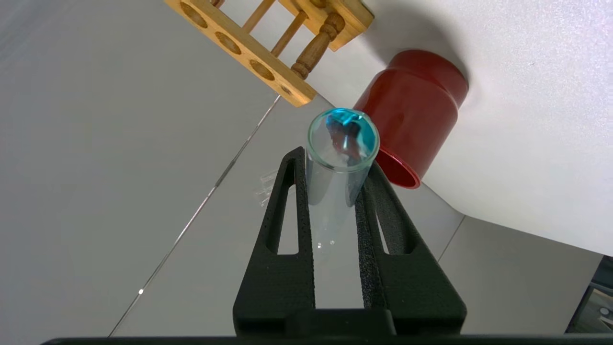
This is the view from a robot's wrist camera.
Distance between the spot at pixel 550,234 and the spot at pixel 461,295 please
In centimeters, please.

I'd say 26.0 centimeters.

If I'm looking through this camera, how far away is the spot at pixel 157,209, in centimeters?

I'd estimate 41.7 centimeters.

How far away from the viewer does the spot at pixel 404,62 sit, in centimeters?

Somewhere near 24.4 centimeters.

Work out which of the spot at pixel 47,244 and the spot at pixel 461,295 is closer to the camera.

The spot at pixel 47,244 is nearer the lens.

